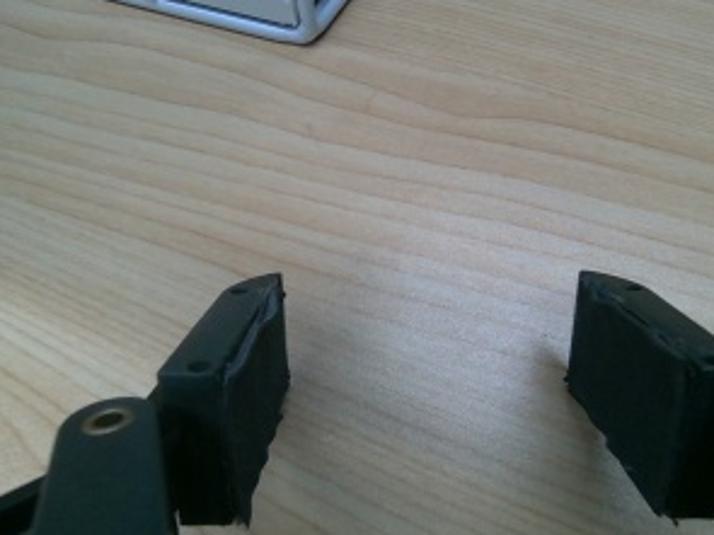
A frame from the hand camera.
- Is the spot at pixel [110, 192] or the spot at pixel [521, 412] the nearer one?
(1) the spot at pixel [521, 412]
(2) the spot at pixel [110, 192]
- (1)
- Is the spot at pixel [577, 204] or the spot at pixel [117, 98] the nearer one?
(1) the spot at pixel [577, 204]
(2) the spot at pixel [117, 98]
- (1)
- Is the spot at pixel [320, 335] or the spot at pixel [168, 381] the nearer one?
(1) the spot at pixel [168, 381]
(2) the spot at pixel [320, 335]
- (1)
